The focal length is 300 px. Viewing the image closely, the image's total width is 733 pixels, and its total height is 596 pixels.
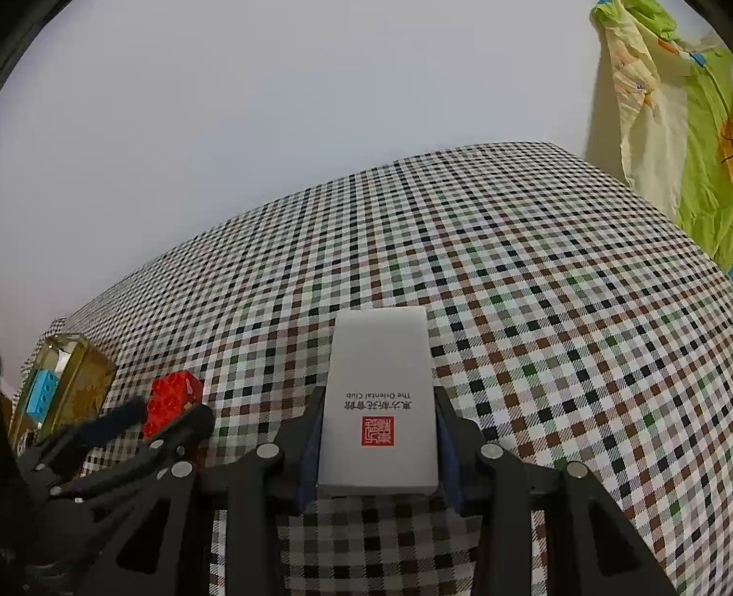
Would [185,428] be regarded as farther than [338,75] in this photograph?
No

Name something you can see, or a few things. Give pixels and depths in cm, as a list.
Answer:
- white box [380,400]: 10.8 cm

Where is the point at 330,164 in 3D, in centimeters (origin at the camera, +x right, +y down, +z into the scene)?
(-4.6, -16.8, 34.6)

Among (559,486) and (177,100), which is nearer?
(559,486)

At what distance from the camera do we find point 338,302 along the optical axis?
0.20 metres

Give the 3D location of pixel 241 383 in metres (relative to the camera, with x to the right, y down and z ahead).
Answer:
(-0.077, 0.052, 0.167)

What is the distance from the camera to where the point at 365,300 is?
0.627ft

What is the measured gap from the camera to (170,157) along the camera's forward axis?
272mm

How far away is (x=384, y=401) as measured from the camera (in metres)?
0.11

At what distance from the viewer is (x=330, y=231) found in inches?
10.37

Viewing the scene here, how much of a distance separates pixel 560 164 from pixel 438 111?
170 mm

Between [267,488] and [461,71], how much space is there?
43.7 centimetres

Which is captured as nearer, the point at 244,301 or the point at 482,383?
the point at 482,383

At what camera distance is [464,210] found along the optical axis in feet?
0.79

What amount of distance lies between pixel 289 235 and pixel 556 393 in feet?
0.84

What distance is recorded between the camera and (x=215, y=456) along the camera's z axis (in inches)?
5.25

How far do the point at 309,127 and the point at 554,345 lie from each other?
33.1 centimetres

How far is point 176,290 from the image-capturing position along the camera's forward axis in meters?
0.27
